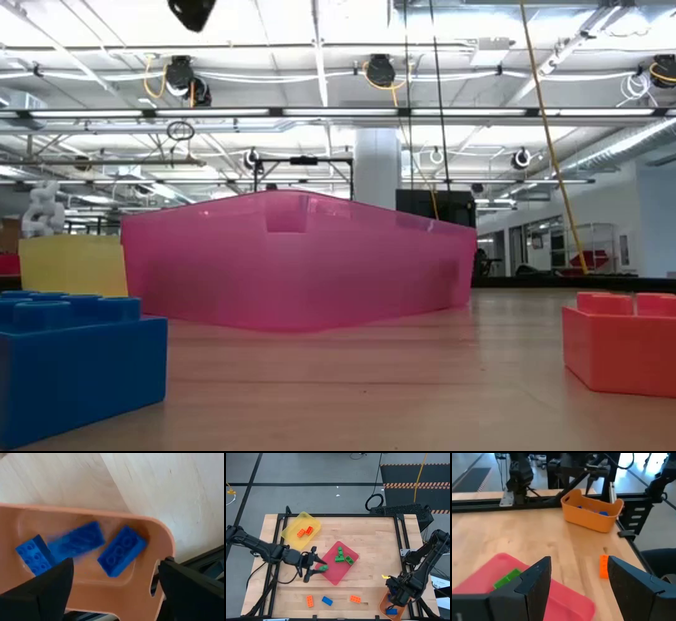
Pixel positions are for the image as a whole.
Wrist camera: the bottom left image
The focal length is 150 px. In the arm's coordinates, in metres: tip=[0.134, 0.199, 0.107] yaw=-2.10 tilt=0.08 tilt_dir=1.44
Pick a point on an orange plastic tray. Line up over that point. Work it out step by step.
Orange plastic tray: pixel (66, 516)
Spot straight below the gripper: (113, 521)
Error right in the picture ≈ -0.066 m
Error up in the picture ≈ 0.006 m
Picture right, in the arm's axes = (cos(yaw), sin(yaw)) = (cos(-2.10), sin(-2.10)) = (-0.505, -0.863)
Picture up, in the arm's axes = (-sin(yaw), cos(yaw)) = (0.863, -0.505)
Move = error right × picture right + error up × picture up = -0.066 × (-0.505, -0.863) + 0.006 × (0.863, -0.505) = (0.039, 0.054) m
New position = tip + move = (0.134, 0.199) + (0.039, 0.054) = (0.173, 0.253) m
Length of the move = √(0.039² + 0.054²) = 0.067 m
Lined up before moving (within 0.02 m)? 0.067 ≥ 0.02, so no
